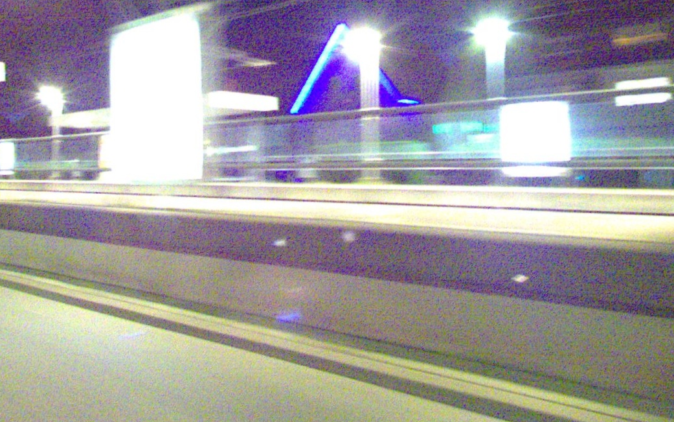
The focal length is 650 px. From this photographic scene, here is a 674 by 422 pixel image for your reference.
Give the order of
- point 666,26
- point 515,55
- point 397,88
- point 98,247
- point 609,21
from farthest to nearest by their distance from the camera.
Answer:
point 397,88 > point 515,55 > point 609,21 > point 666,26 > point 98,247

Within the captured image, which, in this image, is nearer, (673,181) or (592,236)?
(592,236)

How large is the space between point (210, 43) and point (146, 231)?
207 cm

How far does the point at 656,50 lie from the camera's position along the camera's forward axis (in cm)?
3168

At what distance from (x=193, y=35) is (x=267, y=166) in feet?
5.68

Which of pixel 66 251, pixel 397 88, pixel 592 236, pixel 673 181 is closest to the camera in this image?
pixel 592 236

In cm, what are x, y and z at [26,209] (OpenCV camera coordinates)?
(-426, -4, 880)

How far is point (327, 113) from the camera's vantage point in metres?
5.47

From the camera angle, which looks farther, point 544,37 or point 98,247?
point 544,37

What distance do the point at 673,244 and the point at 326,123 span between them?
9.49ft

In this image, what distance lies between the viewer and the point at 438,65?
53.8m

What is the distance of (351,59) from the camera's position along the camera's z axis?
4602 cm

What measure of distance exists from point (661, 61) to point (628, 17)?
3697mm

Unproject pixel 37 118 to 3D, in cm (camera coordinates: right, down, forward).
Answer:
(-3660, -1094, 7763)

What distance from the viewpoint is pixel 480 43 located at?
4024 cm

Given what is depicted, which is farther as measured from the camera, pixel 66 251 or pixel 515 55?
pixel 515 55

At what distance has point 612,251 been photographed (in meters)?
3.88

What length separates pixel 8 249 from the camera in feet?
30.9

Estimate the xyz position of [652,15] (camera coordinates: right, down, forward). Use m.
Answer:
(16.11, -9.73, 32.66)

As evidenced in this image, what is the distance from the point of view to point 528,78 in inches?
1395

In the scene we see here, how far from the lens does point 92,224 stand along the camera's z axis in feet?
24.9

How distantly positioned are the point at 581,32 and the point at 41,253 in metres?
32.1

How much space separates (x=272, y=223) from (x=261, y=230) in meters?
0.16
